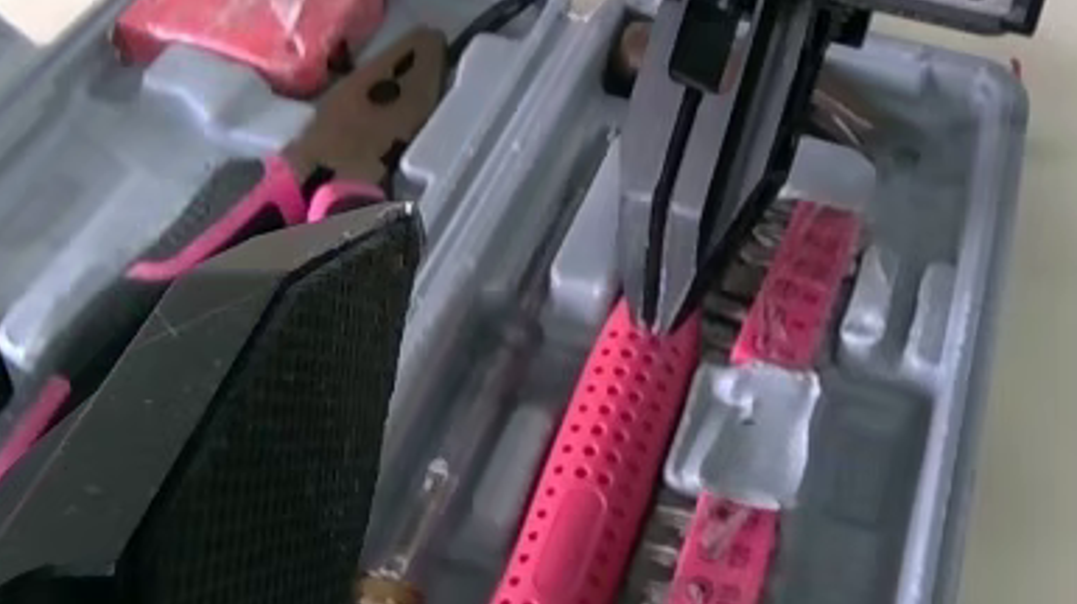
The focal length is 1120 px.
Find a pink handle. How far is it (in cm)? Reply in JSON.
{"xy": [574, 518], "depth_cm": 20.1}
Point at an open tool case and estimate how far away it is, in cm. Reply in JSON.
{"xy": [938, 325], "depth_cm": 23.1}
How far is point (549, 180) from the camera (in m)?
0.26
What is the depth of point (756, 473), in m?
0.21
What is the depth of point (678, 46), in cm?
22.8
